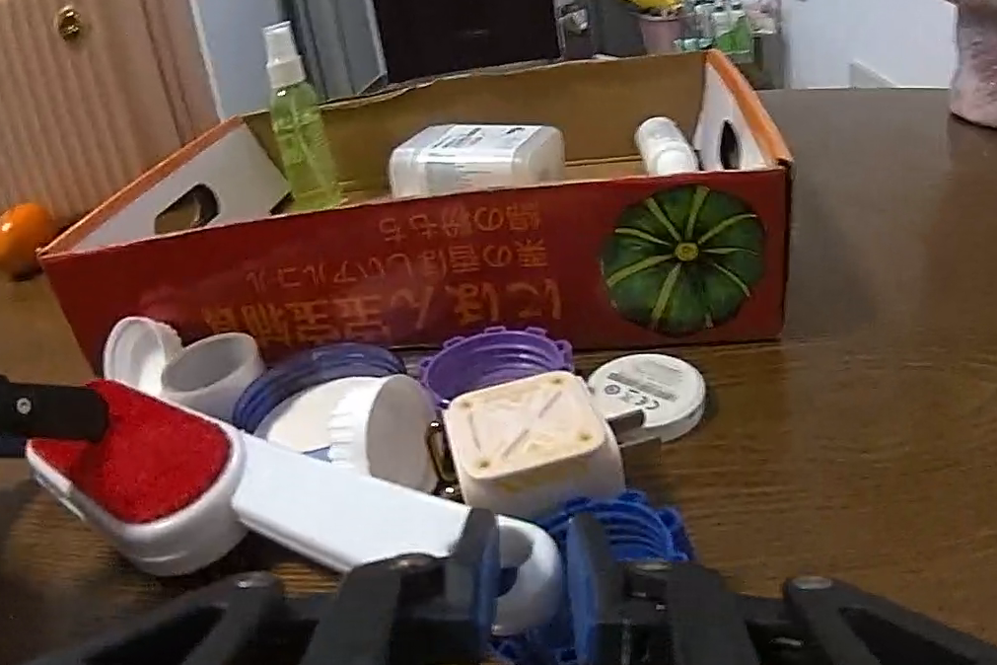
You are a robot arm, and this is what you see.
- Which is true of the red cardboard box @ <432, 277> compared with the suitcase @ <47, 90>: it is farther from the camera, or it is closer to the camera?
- closer
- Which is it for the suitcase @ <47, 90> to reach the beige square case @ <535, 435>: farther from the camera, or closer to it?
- closer
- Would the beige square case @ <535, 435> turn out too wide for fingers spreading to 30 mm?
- yes
